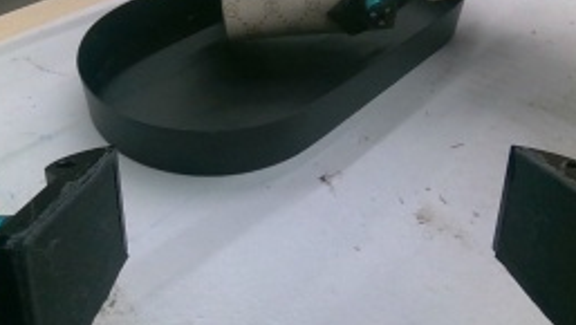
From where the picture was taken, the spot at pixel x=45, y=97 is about eleven inches away.
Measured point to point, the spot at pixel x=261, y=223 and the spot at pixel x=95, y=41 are six inches apart.
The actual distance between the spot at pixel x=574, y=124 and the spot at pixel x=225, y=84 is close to eight inches.
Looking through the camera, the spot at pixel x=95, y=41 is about eleven inches away.
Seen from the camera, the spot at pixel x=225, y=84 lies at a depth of twelve inches.
